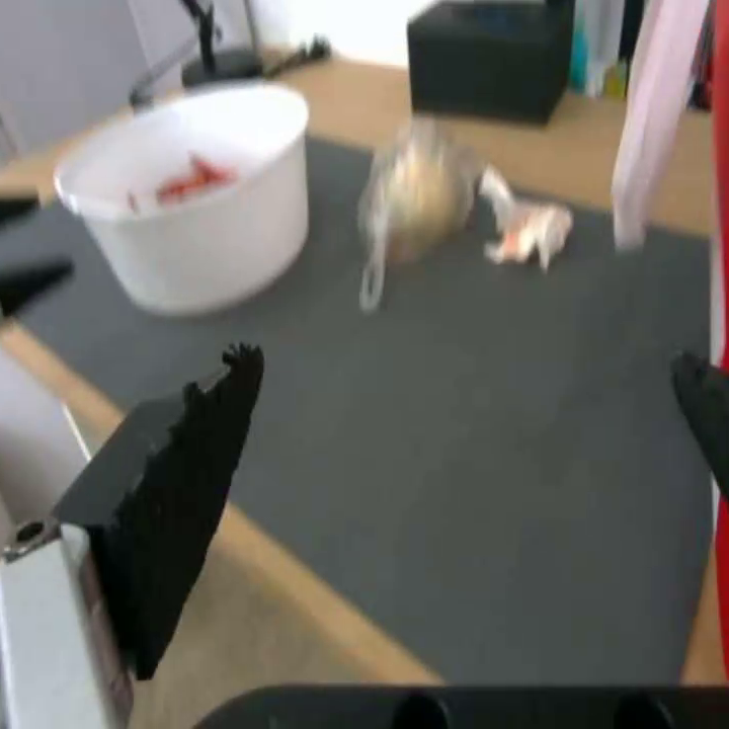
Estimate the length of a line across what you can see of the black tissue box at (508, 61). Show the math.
Physical size ≈ 22.3 cm
Edge pixels: (409, 61), (569, 61)
Apparent size = 569 - 409 = 160 px
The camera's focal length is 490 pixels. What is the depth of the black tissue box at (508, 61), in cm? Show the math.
Depth = focal length * physical size / apparent size = 490 * 22.3 / 160 = 68.3 cm
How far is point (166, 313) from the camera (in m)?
0.455
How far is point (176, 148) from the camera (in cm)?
55.2
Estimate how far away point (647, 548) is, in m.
0.291
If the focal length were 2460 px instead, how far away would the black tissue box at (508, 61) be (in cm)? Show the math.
Depth = focal length * physical size / apparent size = 2460 * 22.3 / 160 = 342.9 cm
